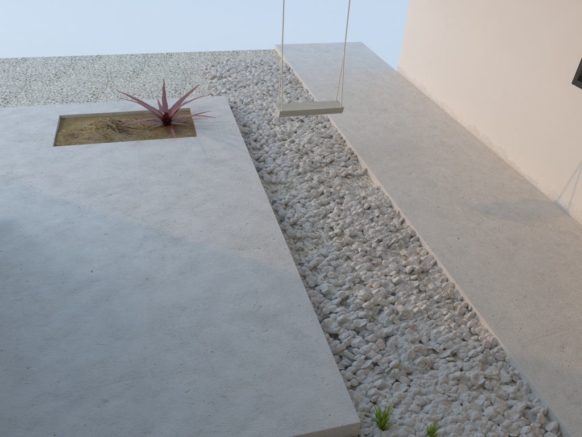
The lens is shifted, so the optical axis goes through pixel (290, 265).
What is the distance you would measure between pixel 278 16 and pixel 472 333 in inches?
344

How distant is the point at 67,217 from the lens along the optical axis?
114 inches

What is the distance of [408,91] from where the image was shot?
4.86 m

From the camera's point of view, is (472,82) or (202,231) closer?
(202,231)

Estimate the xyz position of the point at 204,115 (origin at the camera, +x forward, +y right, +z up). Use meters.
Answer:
(4.09, -0.70, 1.23)

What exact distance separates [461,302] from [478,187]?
1211 mm

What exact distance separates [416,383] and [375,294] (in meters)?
0.57

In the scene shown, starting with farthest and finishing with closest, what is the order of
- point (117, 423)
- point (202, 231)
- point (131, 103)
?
1. point (131, 103)
2. point (202, 231)
3. point (117, 423)

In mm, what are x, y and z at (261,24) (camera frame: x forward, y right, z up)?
(9037, -527, 4340)

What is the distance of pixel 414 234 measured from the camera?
121 inches

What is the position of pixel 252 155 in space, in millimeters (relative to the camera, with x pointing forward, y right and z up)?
(3738, -290, 821)

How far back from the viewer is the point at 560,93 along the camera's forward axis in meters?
3.21

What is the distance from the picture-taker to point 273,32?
28.5 feet

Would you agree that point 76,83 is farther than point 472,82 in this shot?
Yes

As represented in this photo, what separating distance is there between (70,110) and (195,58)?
6.33 feet

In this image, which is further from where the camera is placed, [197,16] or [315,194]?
[197,16]

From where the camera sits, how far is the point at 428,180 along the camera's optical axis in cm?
355

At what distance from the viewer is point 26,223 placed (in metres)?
2.84

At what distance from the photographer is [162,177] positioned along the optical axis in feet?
10.8

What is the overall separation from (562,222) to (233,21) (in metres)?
7.76

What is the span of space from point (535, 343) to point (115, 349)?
1930 millimetres

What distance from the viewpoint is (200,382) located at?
6.75 ft

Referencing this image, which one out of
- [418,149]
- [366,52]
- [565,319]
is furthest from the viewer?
[366,52]
